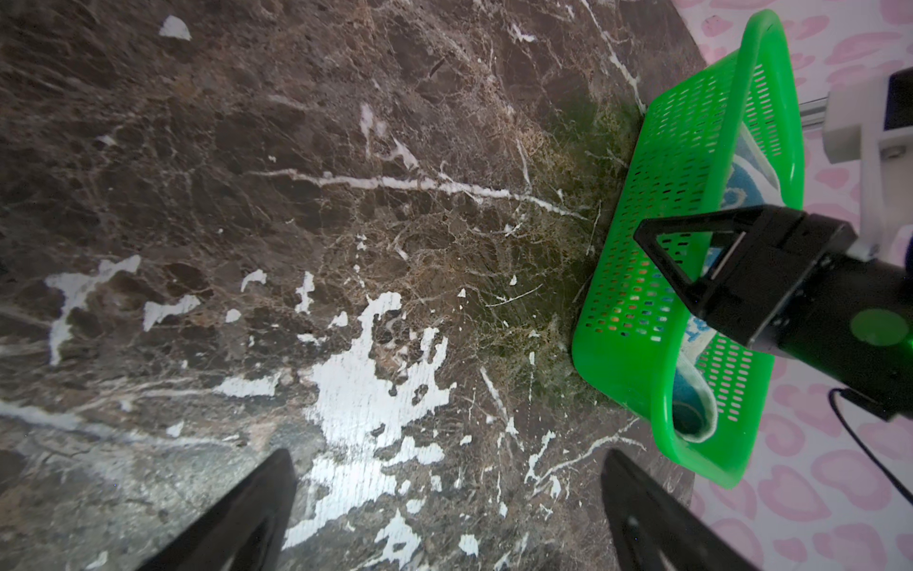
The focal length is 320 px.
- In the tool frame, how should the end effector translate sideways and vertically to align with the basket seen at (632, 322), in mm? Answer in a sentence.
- It's 153mm right and 52mm down.
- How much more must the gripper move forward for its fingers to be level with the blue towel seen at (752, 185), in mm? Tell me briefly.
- About 212mm, forward only.
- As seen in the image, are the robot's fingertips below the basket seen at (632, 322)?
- Yes.
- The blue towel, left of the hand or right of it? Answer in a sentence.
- Pretty sure it's right.
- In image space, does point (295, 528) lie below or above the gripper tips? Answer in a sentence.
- Point (295, 528) appears below the gripper tips in the photo.
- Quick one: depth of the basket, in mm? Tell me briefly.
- 256mm or so.
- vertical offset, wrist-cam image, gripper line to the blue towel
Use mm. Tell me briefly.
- 37mm up in the wrist view.
